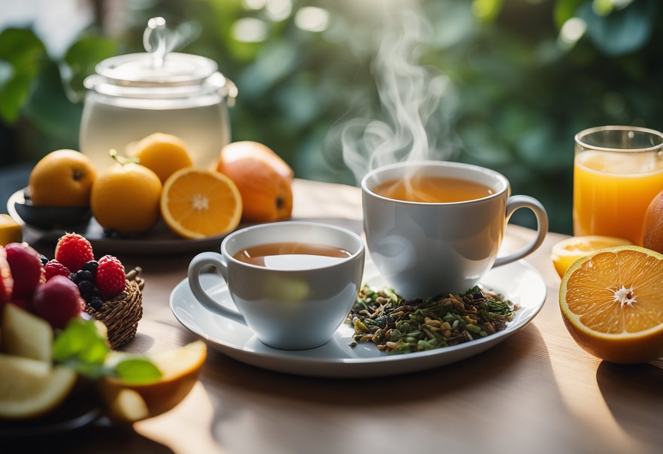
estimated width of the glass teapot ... 5.5 in.
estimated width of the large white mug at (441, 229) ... 5.2 in.
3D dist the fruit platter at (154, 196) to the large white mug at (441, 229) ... 10.4 in.
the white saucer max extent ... 9.2 in.
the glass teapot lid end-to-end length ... 4.1 in.
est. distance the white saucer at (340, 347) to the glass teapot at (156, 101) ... 13.8 in.
